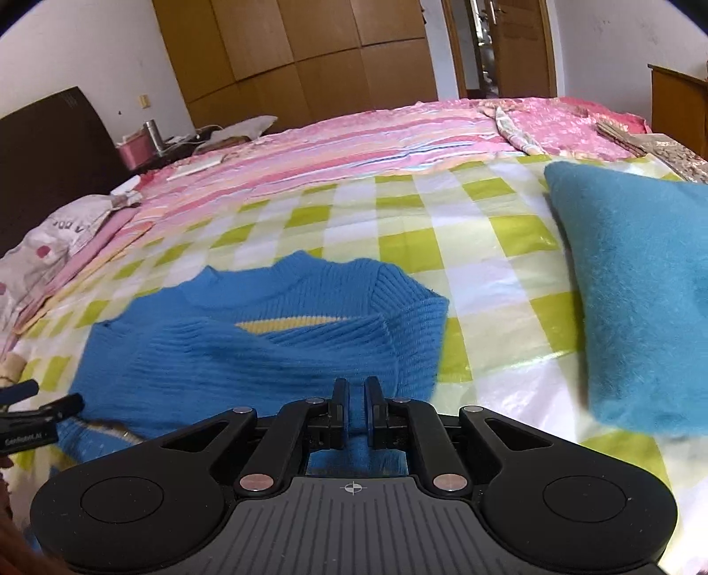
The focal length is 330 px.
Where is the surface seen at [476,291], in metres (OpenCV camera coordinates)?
(0.093, -0.011, 0.242)

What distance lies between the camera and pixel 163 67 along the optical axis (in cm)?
150.0

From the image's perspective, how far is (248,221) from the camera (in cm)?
44.5

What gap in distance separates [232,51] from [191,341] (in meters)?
2.25

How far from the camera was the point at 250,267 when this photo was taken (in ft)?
1.11

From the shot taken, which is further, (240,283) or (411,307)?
(240,283)

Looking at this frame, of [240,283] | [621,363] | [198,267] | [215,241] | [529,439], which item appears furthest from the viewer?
[215,241]

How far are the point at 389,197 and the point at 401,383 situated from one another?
10.95 inches

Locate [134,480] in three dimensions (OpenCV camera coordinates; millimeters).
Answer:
(-45, 36, 49)

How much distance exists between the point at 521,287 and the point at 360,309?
0.12 metres

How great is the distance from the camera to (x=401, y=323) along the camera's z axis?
203mm

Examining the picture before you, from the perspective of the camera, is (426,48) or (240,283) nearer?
(240,283)

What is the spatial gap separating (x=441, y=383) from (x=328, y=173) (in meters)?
0.45

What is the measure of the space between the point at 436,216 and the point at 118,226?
844 mm

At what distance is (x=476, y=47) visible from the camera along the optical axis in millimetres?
2745

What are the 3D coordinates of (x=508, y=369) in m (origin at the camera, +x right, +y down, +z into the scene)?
(0.095, 0.039, 0.185)

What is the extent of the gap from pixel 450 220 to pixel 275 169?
47.9 cm

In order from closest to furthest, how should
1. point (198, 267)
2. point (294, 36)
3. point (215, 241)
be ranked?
point (198, 267) < point (215, 241) < point (294, 36)

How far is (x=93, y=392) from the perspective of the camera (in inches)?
8.69

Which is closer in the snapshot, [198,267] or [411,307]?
[411,307]

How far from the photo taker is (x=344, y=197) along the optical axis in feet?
1.39

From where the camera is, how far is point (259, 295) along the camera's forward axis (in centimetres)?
28.1

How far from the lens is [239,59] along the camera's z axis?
1594mm
